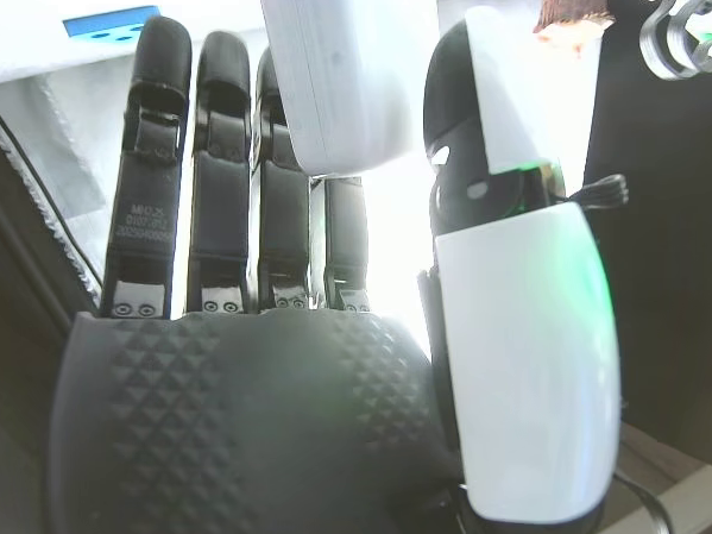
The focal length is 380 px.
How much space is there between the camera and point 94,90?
37.4cm

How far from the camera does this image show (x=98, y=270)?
428 mm

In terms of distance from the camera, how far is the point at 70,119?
14.87 inches

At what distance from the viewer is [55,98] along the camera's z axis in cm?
36.6
